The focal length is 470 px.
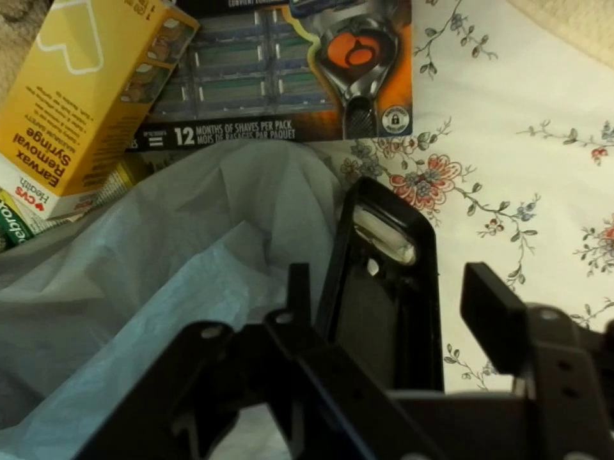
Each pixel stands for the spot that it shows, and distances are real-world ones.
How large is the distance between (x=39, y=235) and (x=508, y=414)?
0.294 m

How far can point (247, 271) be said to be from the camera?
219mm

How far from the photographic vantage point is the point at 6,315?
0.839 ft

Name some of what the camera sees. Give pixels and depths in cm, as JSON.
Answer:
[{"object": "plastic bag", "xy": [225, 204], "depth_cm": 25.5}]

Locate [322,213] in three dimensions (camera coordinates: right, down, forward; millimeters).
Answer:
(8, -9, 249)

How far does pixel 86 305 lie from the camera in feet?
0.813

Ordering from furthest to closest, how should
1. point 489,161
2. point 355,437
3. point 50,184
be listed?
point 489,161, point 50,184, point 355,437

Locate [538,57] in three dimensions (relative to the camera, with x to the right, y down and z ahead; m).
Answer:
(0.121, -0.091, 0.247)

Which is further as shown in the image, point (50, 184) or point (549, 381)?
point (50, 184)

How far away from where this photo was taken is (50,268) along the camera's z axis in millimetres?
254

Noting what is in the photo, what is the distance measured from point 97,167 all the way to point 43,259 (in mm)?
70

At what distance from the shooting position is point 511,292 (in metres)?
0.139

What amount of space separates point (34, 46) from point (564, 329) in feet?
0.819

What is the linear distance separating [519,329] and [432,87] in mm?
170

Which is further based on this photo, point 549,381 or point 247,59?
point 247,59

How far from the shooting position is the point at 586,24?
236mm

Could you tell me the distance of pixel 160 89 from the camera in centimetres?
25.8

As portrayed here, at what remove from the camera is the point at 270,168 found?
249 mm
